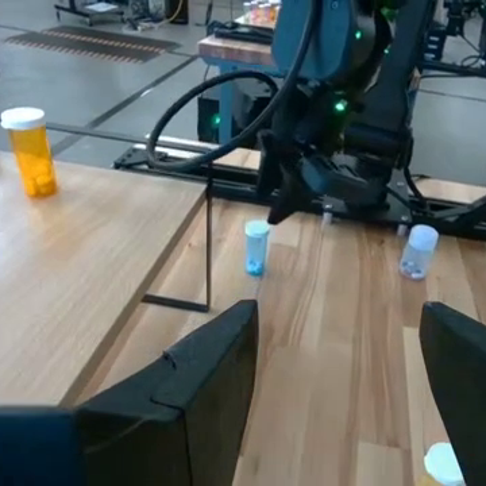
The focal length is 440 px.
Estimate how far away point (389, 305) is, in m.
0.497
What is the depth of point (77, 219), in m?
0.315
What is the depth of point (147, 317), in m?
0.441
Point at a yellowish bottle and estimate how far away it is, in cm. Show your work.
Position in the image: (24, 126)
Edge pixels: (20, 108), (36, 196)
Size in pixels = sqrt((36 - 20)^2 + (196 - 108)^2) = 89 px
Physical size: about 6.4 cm
Distance from the camera = focal length * physical size / size in pixels = 440 * 6.4 / 89 = 31.6 cm
